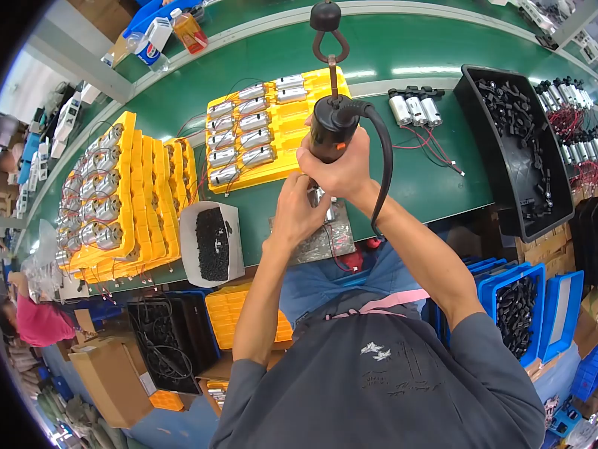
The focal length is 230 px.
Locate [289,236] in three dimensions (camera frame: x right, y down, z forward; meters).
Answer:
(-0.015, 0.017, 0.349)

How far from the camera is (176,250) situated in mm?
377

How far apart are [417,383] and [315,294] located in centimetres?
39.0

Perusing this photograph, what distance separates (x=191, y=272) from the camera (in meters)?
0.397

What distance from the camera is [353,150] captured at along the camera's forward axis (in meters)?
0.225

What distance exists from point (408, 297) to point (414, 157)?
0.335 meters

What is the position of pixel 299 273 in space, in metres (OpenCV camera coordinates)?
(0.001, 0.131, 0.602)

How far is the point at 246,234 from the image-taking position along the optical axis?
18.27 inches

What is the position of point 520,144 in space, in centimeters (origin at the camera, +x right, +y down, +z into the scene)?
(56.6, -21.4, 35.7)

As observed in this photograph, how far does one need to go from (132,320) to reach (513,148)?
1.412 m

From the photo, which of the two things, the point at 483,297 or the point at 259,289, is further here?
the point at 483,297

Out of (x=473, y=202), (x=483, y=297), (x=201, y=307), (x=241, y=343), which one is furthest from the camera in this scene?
(x=201, y=307)

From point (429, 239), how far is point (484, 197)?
28.1cm

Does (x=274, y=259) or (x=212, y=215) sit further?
(x=212, y=215)

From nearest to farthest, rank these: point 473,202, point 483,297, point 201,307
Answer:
point 473,202 < point 483,297 < point 201,307

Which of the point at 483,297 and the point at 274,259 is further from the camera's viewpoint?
the point at 483,297

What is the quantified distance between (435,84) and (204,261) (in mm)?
672

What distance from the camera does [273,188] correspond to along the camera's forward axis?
450mm

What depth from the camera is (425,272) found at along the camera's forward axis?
10.60 inches

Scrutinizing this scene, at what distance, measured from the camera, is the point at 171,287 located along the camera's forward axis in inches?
42.01

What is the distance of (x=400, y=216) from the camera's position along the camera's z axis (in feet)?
0.862

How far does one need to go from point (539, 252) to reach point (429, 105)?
2.609ft

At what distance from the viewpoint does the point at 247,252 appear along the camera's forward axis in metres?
0.458
